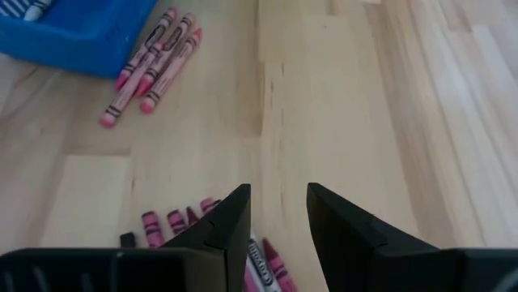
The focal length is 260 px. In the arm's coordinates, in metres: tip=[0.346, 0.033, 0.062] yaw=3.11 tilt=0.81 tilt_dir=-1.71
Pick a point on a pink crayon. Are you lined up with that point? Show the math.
Pink crayon: pixel (150, 77)
Spot straight below the gripper: (261, 222)
Error right in the image ≈ -0.087 m
Error up in the image ≈ 0.104 m
Image right, in the arm's axes = (cos(yaw), sin(yaw)) = (cos(3.11), sin(3.11)) = (-1.000, 0.032)
Image up, in the arm's axes = (-sin(yaw), cos(yaw)) = (-0.032, -1.000)
Move = error right * image right + error up * image up = -0.087 * (-1.000, 0.032) + 0.104 * (-0.032, -1.000) = (0.084, -0.107) m
New position = tip + move = (0.346, 0.033) + (0.084, -0.107) = (0.430, -0.074) m
Distance to move = sqrt(0.084^2 + (-0.107)^2) = 0.136 m
Lined up (within 0.02 m)? 0.136 >= 0.02, so no
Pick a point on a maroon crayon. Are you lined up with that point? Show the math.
Maroon crayon: pixel (150, 218)
Spot straight below the gripper: (261, 222)
Error right in the image ≈ -0.070 m
Error up in the image ≈ 0.000 m
Image right, in the arm's axes = (cos(yaw), sin(yaw)) = (cos(3.11), sin(3.11)) = (-1.000, 0.032)
Image up, in the arm's axes = (-sin(yaw), cos(yaw)) = (-0.032, -1.000)
Move = error right * image right + error up * image up = -0.070 * (-1.000, 0.032) + 0.000 * (-0.032, -1.000) = (0.070, -0.002) m
New position = tip + move = (0.346, 0.033) + (0.070, -0.002) = (0.416, 0.031) m
Distance to move = sqrt(0.070^2 + (-0.002)^2) = 0.070 m
Lined up (within 0.02 m)? 0.070 >= 0.02, so no
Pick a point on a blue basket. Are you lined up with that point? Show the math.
Blue basket: pixel (79, 40)
Spot straight below the gripper: (261, 222)
Error right in the image ≈ -0.113 m
Error up in the image ≈ 0.090 m
Image right, in the arm's axes = (cos(yaw), sin(yaw)) = (cos(3.11), sin(3.11)) = (-1.000, 0.032)
Image up, in the arm's axes = (-sin(yaw), cos(yaw)) = (-0.032, -1.000)
Move = error right * image right + error up * image up = -0.113 * (-1.000, 0.032) + 0.090 * (-0.032, -1.000) = (0.110, -0.094) m
New position = tip + move = (0.346, 0.033) + (0.110, -0.094) = (0.456, -0.061) m
Distance to move = sqrt(0.110^2 + (-0.094)^2) = 0.145 m
Lined up (within 0.02 m)? 0.145 >= 0.02, so no
